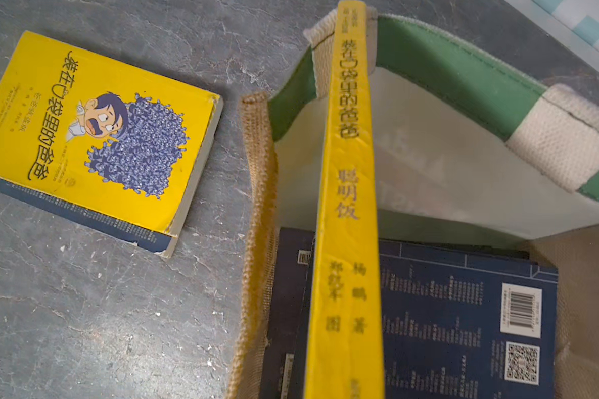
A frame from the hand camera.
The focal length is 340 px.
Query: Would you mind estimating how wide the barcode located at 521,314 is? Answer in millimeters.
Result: Something like 29 mm.
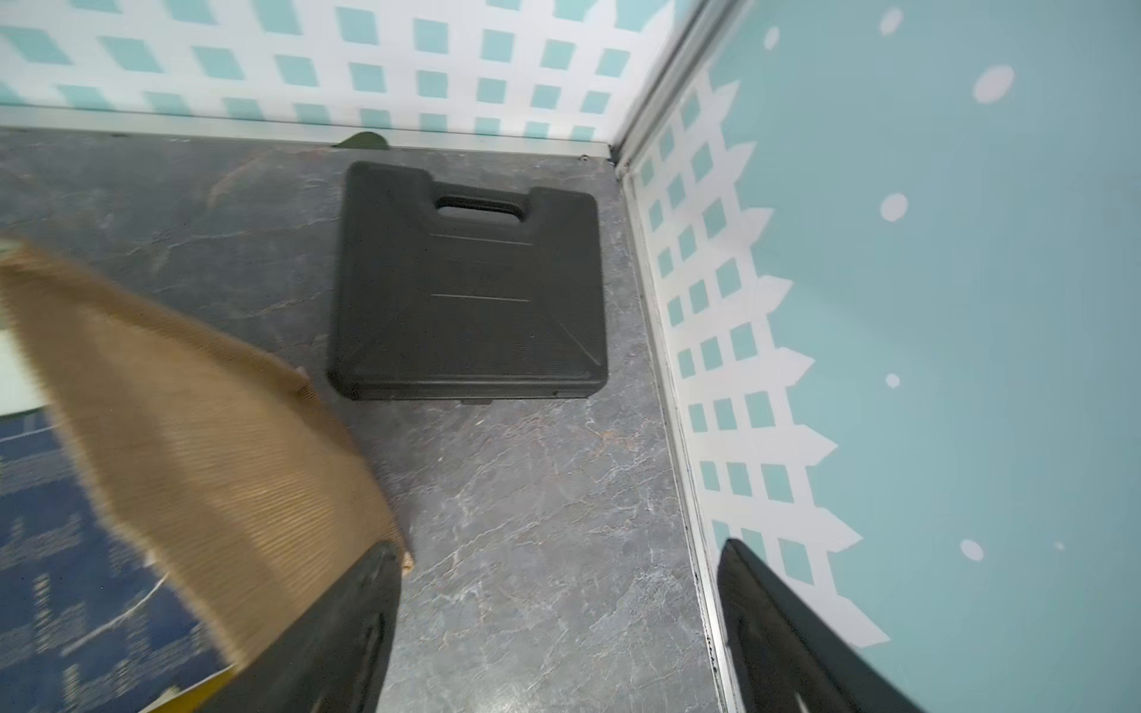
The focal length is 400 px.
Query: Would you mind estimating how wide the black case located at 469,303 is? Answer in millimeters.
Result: Something like 225 mm.
